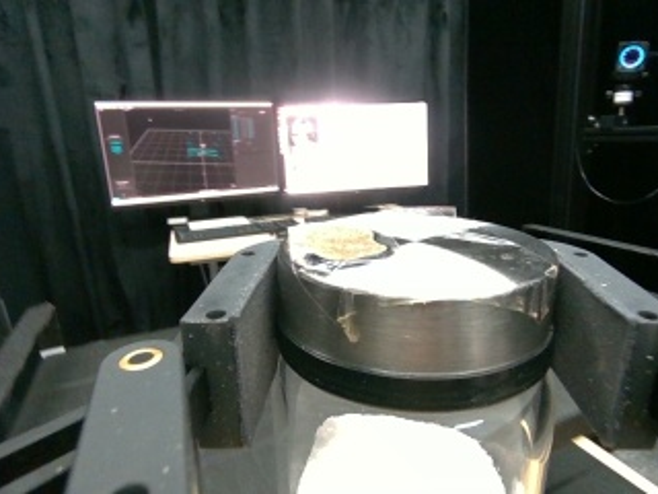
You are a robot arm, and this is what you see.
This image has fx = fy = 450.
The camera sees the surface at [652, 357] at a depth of 3 inches.
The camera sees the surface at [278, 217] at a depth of 80 inches.
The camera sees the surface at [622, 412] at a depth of 3 inches.
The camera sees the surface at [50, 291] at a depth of 78 inches.
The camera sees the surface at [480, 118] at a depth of 50 inches.
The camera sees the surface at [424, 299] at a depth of 3 inches.
